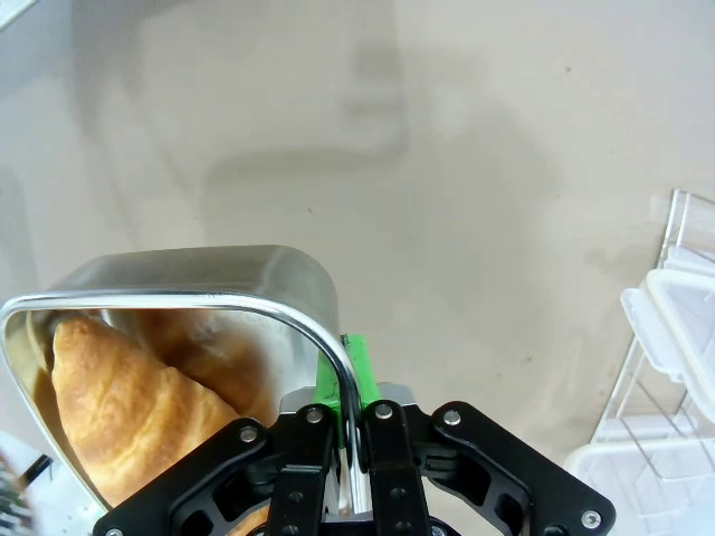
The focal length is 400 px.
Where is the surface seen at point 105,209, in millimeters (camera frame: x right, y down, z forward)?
(-212, -56, 293)

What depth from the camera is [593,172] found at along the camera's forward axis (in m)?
0.236

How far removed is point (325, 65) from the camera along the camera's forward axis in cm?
23.6

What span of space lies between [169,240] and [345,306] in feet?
0.483

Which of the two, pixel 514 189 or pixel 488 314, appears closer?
pixel 514 189

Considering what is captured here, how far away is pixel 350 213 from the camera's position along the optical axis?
0.885ft

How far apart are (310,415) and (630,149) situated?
0.263m

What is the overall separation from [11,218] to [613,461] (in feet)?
2.024

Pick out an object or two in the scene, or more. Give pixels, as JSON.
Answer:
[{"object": "golden-brown bread roll", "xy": [122, 409]}]

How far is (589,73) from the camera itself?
0.697 ft

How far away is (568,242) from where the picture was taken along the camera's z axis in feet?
0.838

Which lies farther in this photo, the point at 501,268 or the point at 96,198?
the point at 96,198

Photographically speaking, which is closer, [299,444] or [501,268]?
[299,444]

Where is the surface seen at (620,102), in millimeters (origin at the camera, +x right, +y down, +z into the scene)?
(176, -116, 215)

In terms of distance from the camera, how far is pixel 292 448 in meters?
0.094

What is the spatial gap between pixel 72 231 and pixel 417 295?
30.8 cm

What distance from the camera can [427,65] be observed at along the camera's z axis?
22.9 centimetres

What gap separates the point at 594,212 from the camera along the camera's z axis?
9.64 inches
